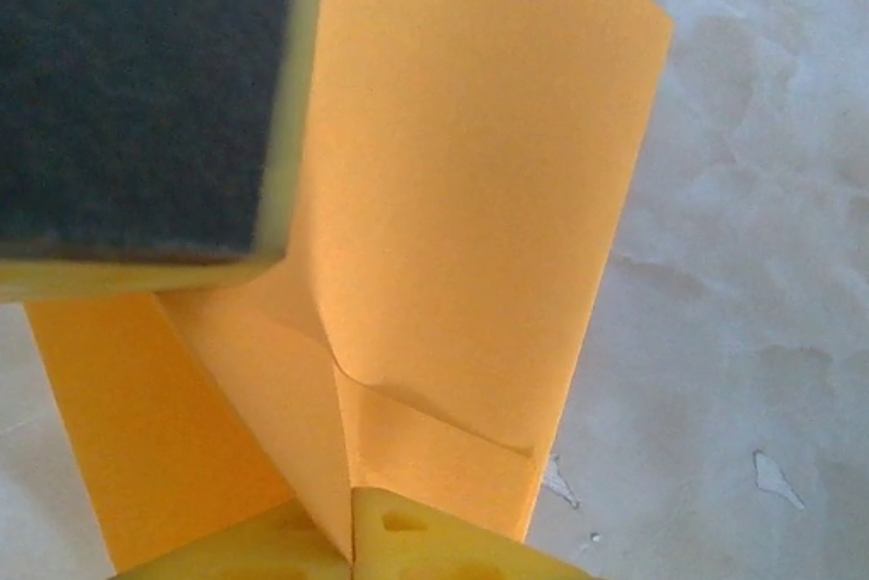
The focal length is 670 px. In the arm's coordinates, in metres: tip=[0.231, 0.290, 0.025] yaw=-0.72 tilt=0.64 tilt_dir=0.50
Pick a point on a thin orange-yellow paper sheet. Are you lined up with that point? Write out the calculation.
Thin orange-yellow paper sheet: pixel (401, 357)
Spot straight below the gripper: (319, 496)
Offset right in the image ≈ 0.014 m
Offset up in the image ≈ 0.023 m
Image right, in the arm's axes = (cos(yaw), sin(yaw)) = (cos(-0.72), sin(-0.72)) = (0.752, -0.659)
Image up, in the arm's axes = (-sin(yaw), cos(yaw)) = (0.659, 0.752)
Move = offset right · image right + offset up · image up = 0.014 · (0.752, -0.659) + 0.023 · (0.659, 0.752) = (0.026, 0.008) m
New position = tip + move = (0.231, 0.290) + (0.026, 0.008) = (0.257, 0.298) m
Distance to move = √(0.026² + 0.008²) = 0.027 m
Lined up (within 0.02 m)? 0.027 ≥ 0.02, so no
